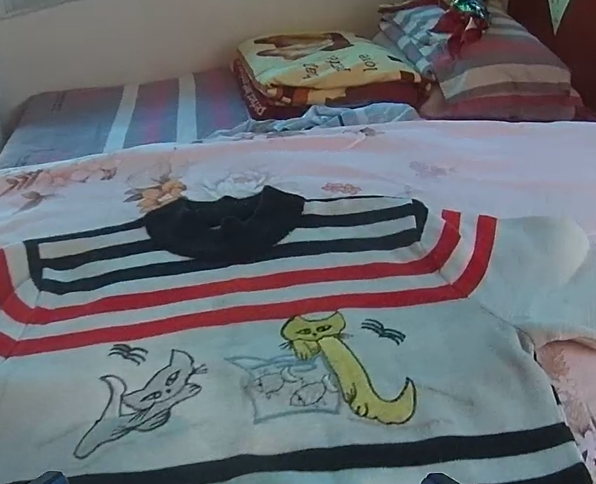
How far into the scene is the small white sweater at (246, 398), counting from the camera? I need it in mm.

Maybe 335 mm.

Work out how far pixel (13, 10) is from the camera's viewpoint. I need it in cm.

The depth is 168.9 cm.

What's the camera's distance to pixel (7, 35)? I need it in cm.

Depth: 171.1 cm.

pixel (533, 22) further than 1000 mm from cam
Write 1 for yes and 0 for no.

1

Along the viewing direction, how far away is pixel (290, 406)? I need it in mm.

Estimated at 330 mm.

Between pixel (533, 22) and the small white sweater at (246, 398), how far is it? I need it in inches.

Straight line: 79.7 in.

